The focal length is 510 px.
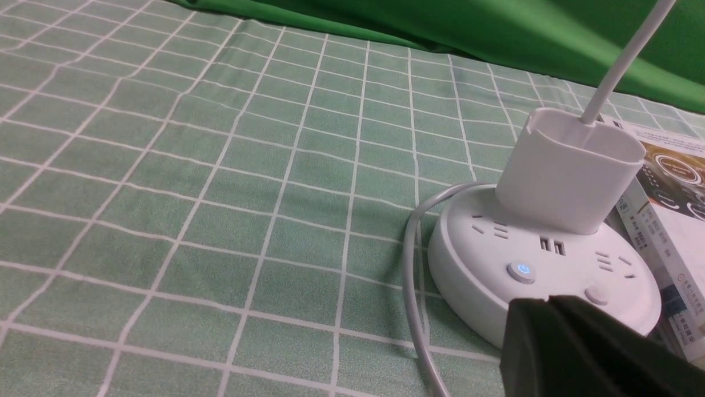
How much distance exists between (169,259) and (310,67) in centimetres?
30.3

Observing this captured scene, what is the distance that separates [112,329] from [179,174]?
13.0cm

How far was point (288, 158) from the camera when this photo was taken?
0.39 m

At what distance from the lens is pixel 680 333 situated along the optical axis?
0.29 metres

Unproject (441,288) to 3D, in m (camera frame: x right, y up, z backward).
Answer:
(0.053, -0.053, -0.304)

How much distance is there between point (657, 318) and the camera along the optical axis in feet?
0.94

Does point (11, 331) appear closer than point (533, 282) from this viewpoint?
Yes

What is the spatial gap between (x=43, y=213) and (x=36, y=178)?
35 millimetres

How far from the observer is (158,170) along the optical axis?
0.35m

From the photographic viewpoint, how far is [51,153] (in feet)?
1.13

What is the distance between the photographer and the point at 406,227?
0.34 metres

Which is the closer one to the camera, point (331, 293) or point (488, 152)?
point (331, 293)

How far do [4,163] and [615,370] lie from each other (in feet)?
1.18

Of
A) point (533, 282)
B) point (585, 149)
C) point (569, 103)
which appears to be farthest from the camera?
point (569, 103)

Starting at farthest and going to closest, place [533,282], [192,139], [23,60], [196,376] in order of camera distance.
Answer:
[23,60] → [192,139] → [533,282] → [196,376]

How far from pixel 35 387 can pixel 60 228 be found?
0.10 metres

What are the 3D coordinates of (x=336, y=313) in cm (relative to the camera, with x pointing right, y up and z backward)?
(-0.9, -6.3, -28.0)

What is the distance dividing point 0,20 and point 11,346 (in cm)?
38.1

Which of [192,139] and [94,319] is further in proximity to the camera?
[192,139]

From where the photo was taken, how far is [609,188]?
1.012 feet

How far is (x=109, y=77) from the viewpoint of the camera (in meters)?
0.44

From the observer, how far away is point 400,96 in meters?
0.52

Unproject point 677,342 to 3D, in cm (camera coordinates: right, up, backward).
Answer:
(18.5, -8.2, -29.5)
